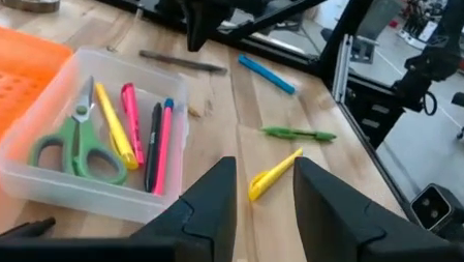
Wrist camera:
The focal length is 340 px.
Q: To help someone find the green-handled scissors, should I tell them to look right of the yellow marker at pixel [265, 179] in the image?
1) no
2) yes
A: 1)
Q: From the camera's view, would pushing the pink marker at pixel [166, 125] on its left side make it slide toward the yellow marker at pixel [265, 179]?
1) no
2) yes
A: 2)
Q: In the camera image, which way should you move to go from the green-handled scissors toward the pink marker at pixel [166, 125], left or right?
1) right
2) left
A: 1)
